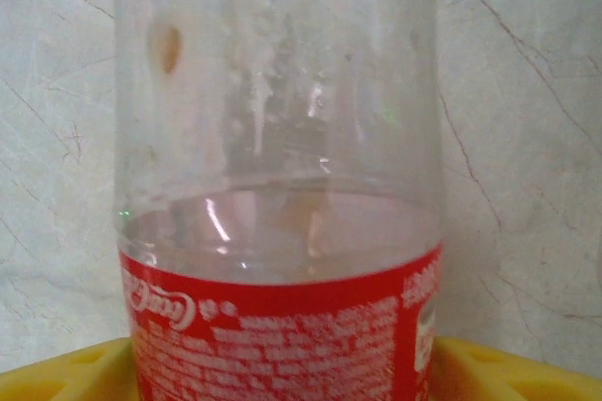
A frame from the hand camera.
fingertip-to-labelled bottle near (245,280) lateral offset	0.6 cm left
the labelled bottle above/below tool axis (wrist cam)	3.8 cm up
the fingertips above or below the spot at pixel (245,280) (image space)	below
